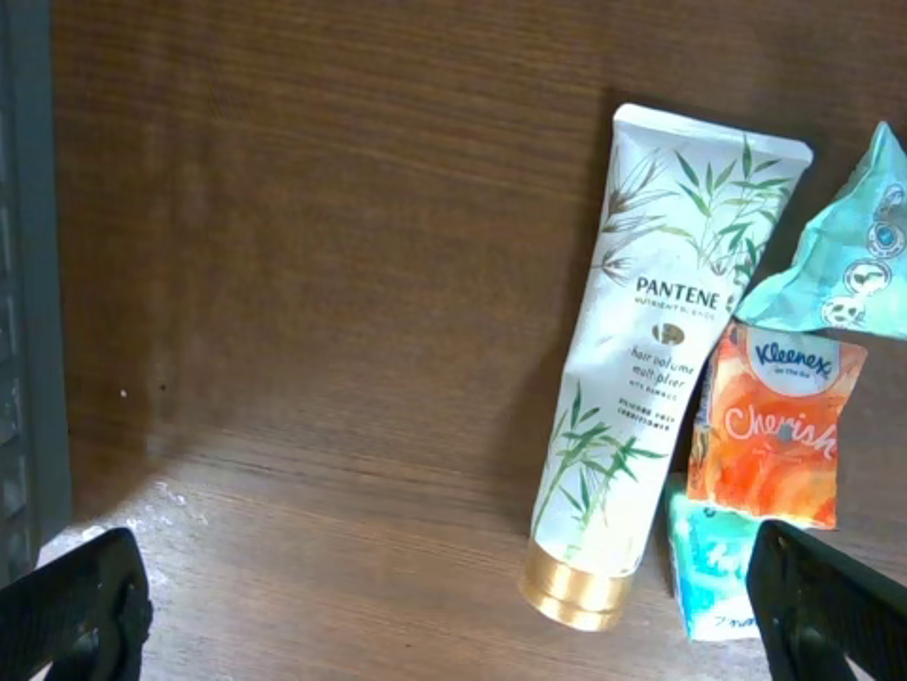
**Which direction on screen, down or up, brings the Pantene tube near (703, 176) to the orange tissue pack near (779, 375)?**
down

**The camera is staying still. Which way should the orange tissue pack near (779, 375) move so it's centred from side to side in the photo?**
left

